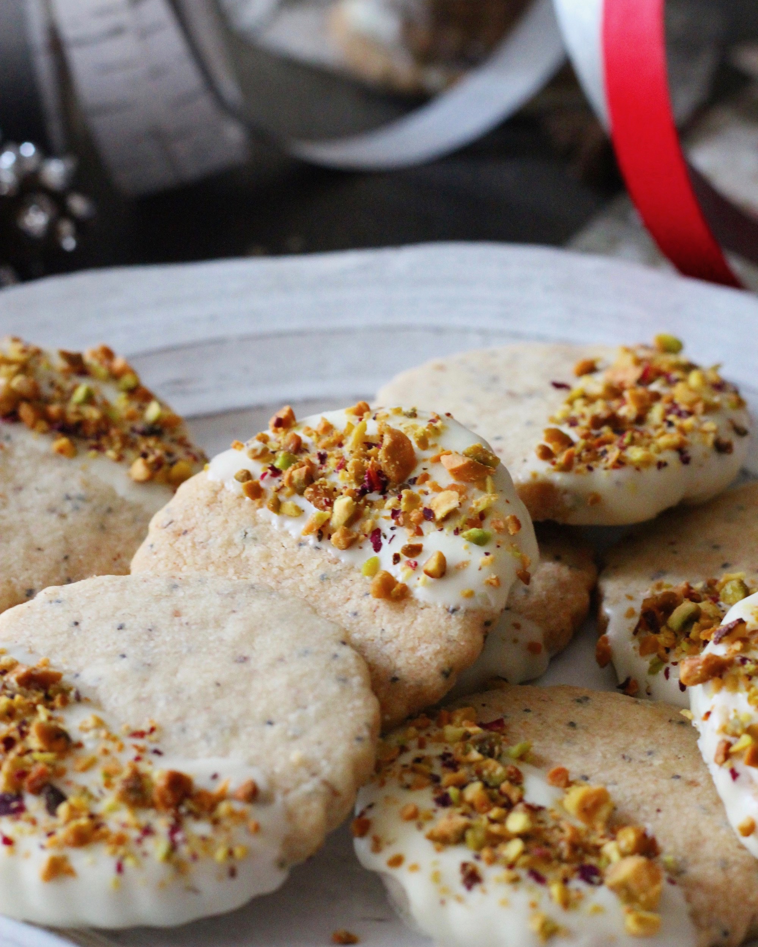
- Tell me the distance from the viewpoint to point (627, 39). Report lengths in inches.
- Roughly 14.6 inches.
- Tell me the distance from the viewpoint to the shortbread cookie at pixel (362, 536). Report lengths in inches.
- Roughly 10.7 inches.
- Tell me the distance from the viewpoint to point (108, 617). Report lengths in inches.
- Roughly 10.4 inches.
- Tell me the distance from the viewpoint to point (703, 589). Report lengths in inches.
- Roughly 11.2 inches.
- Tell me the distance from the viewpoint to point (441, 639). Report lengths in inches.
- Roughly 10.3 inches.
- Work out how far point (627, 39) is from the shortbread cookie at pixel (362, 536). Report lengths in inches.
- About 6.0 inches, straight-line.
